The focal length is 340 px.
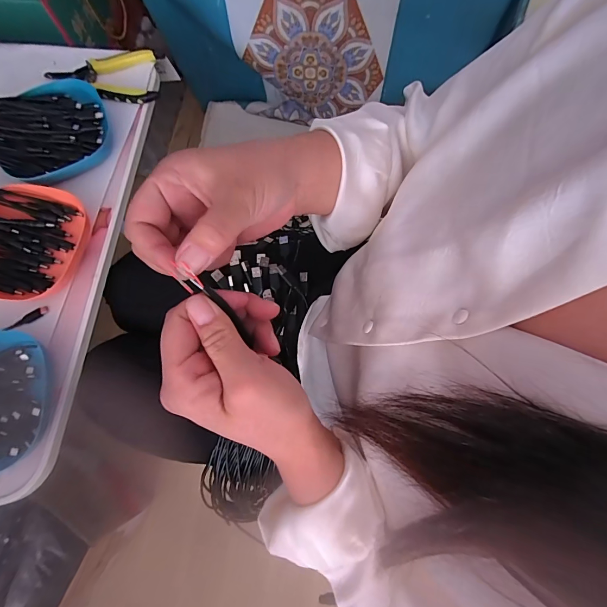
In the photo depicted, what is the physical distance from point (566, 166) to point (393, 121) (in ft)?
0.558

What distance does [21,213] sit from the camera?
0.405m

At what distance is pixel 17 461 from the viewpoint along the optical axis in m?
0.334

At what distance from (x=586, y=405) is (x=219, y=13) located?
0.861 metres

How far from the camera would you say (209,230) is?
0.185 metres

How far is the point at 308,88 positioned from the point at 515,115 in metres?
0.701

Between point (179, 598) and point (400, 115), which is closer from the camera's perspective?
point (400, 115)

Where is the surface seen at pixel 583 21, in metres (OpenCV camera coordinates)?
(0.143, -0.144, 0.175)

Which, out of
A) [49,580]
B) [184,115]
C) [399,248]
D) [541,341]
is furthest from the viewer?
[184,115]

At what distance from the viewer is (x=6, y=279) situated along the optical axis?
0.387 m

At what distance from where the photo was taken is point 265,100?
90.7 cm

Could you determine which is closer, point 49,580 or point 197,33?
point 49,580

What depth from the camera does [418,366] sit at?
22.3 centimetres

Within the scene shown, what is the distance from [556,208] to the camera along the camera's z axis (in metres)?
0.168

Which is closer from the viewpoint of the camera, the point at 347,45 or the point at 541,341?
the point at 541,341

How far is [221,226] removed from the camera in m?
0.186

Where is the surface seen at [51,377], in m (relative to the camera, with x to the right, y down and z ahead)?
(-0.270, 0.079, 0.367)

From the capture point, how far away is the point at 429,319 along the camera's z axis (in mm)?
233

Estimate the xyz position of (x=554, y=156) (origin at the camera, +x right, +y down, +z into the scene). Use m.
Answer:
(0.134, -0.079, 0.184)

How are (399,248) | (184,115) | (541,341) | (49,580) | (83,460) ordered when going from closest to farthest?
1. (541,341)
2. (399,248)
3. (49,580)
4. (83,460)
5. (184,115)

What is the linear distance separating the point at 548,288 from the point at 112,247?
44.6 cm

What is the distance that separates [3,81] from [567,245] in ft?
2.312

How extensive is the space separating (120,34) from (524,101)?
982 millimetres
